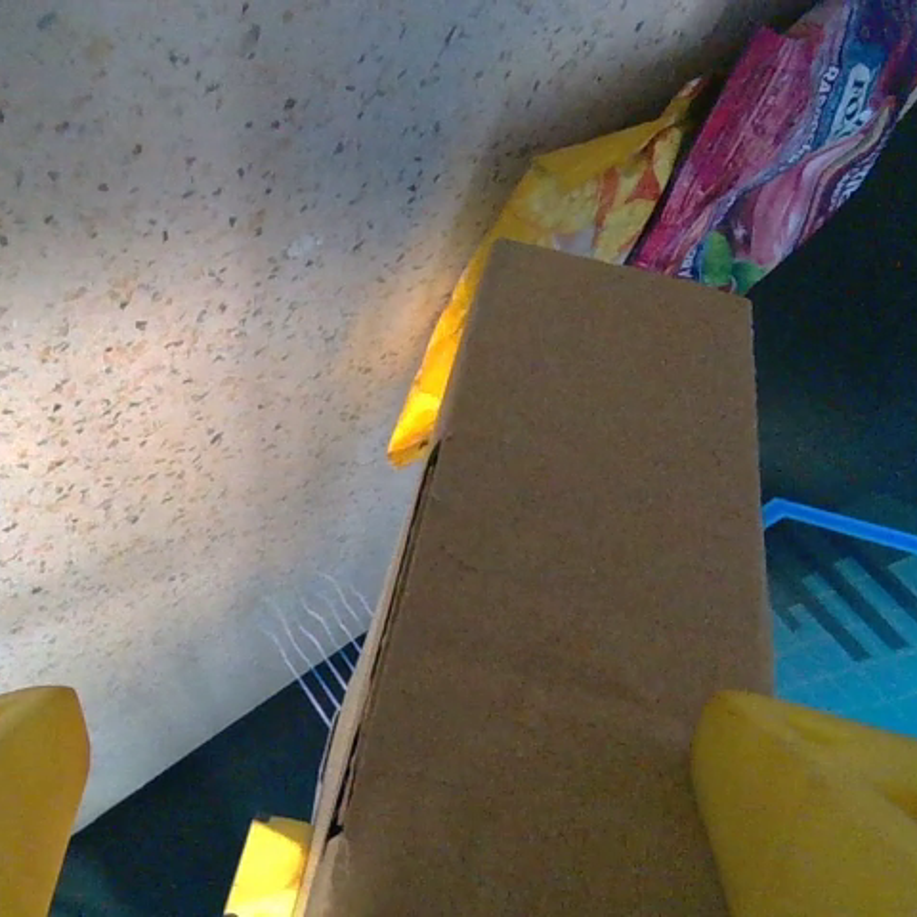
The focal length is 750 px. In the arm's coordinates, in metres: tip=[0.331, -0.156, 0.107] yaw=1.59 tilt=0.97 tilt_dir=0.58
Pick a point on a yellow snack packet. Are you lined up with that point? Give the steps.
Yellow snack packet: pixel (587, 199)
Going straight down, the gripper lands at: (386, 730)
Gap right in the picture ≈ 0.121 m
Gap up in the picture ≈ -0.065 m, ignoring height (the point only appears above the landing spot because of the viewpoint)
Picture right, in the arm's axes = (cos(yaw), sin(yaw)) = (cos(1.59), sin(1.59)) = (-0.019, 1.000)
Picture up, in the arm's axes = (-sin(yaw), cos(yaw)) = (-1.000, -0.019)
Move = gap right × picture right + gap up × picture up = 0.121 × (-0.019, 1.000) + (-0.065) × (-1.000, -0.019) = (0.063, 0.122) m
New position = tip + move = (0.331, -0.156) + (0.063, 0.122) = (0.394, -0.034) m
Distance to move = √(0.063² + 0.122²) = 0.137 m
Lined up (within 0.02 m)? 0.137 ≥ 0.02, so no
